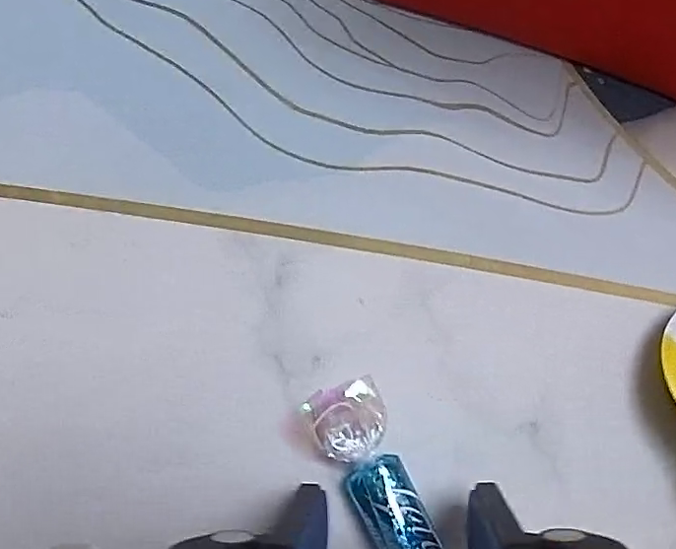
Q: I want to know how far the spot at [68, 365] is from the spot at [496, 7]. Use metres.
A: 0.152 m
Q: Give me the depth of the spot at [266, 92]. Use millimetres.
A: 202 mm
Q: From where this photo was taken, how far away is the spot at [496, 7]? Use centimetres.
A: 20.2 cm
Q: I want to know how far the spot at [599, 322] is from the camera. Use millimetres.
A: 191 mm
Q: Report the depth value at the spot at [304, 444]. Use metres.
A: 0.174 m
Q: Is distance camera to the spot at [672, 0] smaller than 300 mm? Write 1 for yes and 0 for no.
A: 1
